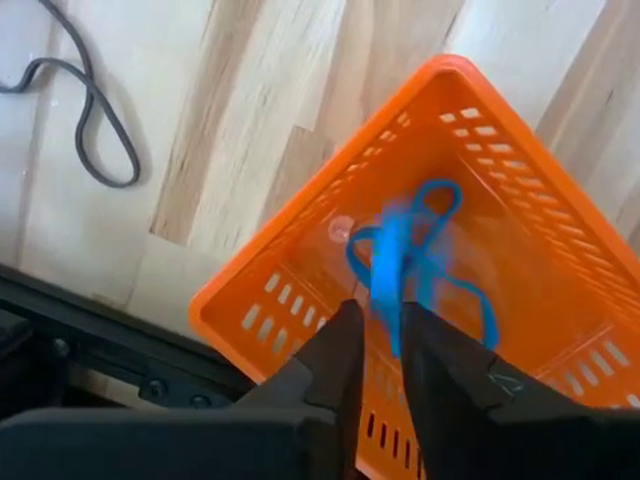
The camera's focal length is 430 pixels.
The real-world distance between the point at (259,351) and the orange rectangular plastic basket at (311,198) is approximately six centimetres.
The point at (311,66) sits seventeen centimetres from the camera.
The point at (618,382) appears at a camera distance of sixteen centimetres.
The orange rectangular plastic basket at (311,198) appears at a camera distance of twelve centimetres.
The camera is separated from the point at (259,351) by fifteen centimetres.
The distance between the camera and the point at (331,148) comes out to eighteen centimetres.
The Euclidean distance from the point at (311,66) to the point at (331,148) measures three centimetres.
